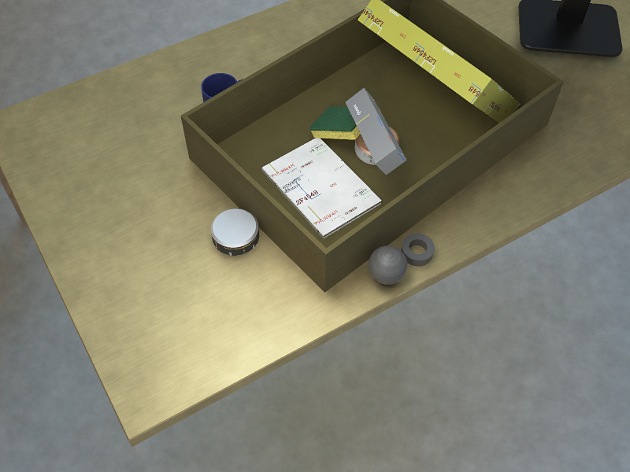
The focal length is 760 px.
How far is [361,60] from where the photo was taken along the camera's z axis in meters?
1.632

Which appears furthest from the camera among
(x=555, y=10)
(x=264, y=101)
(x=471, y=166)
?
(x=555, y=10)

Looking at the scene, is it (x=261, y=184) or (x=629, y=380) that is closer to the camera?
(x=261, y=184)

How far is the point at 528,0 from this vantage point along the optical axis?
173.7cm

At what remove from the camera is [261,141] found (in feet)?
4.917

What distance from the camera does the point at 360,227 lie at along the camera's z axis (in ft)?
4.055

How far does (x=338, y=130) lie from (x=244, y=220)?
253mm

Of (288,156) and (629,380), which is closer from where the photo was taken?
(288,156)

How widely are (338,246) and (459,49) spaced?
24.38 inches

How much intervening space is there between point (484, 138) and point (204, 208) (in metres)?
0.526

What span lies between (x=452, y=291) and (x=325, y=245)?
1.004m

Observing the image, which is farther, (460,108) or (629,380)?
(629,380)

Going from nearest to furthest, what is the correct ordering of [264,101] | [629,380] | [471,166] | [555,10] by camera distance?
1. [471,166]
2. [264,101]
3. [555,10]
4. [629,380]

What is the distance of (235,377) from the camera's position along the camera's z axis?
3.983 feet

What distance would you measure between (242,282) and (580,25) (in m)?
0.979

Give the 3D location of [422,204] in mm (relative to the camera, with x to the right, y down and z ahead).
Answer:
(191, -57, 1347)

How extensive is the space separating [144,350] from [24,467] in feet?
3.139

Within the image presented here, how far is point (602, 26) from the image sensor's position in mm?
1687

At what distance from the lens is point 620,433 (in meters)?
2.020

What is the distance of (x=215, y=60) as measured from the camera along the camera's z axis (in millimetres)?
1635

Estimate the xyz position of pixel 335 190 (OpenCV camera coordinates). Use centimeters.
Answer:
(3.8, -8.5, 141.4)

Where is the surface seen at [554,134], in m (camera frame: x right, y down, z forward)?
(0.479, -0.204, 1.516)

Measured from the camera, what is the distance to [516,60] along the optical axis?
1485 mm
